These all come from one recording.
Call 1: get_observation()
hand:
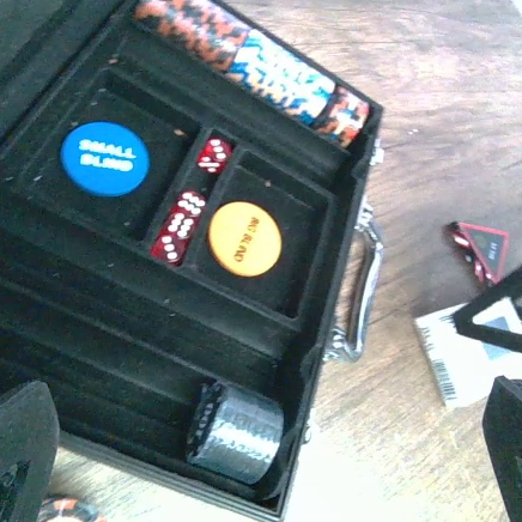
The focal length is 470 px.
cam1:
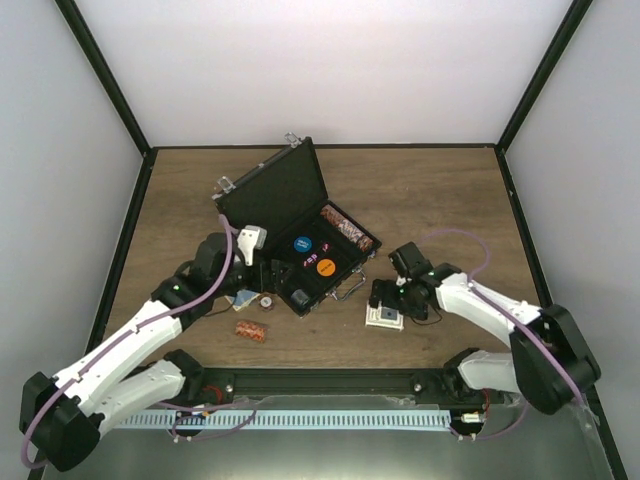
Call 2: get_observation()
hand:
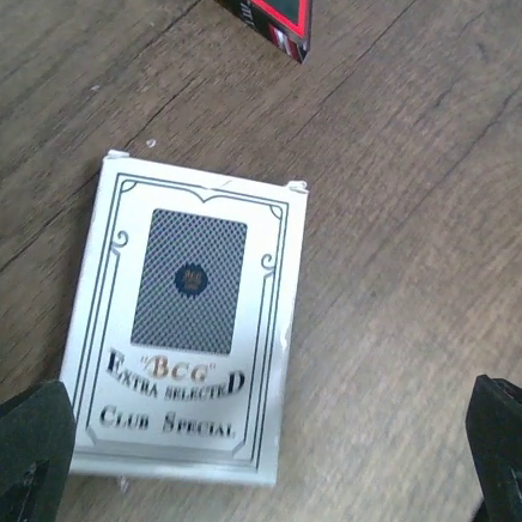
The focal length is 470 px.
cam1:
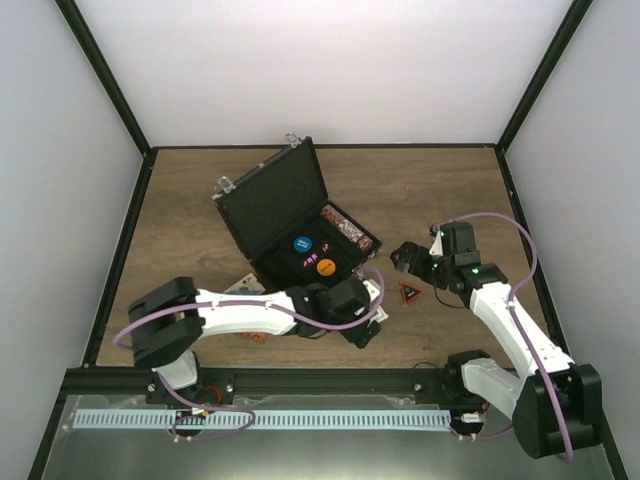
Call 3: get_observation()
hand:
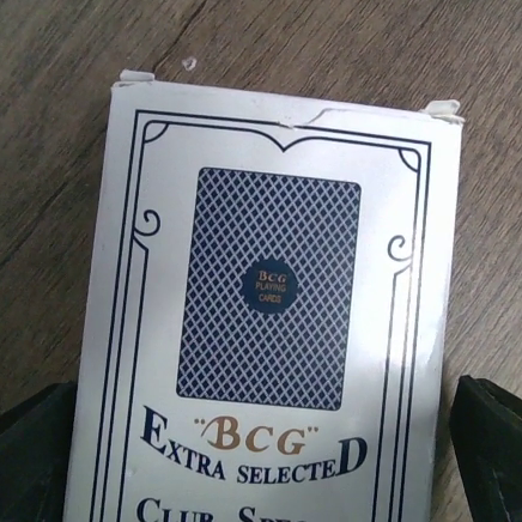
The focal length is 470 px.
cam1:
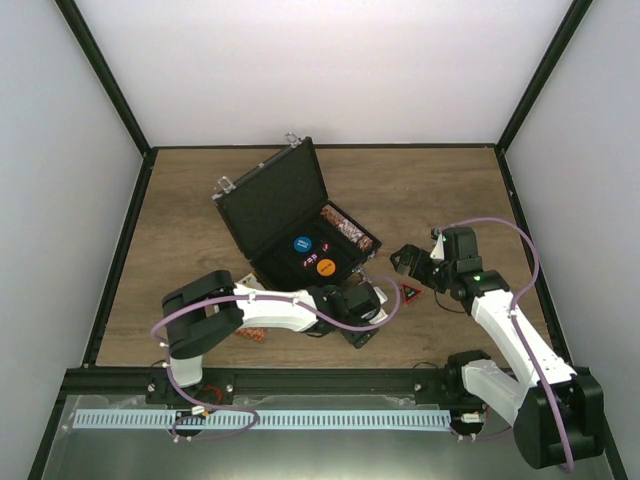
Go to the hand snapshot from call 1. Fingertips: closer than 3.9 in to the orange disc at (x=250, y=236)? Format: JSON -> {"result": false}
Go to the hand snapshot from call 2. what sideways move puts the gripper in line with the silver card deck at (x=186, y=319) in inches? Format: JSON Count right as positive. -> {"right_in": -1.0}
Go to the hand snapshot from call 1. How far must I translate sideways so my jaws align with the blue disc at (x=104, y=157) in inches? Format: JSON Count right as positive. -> {"right_in": -3.8}
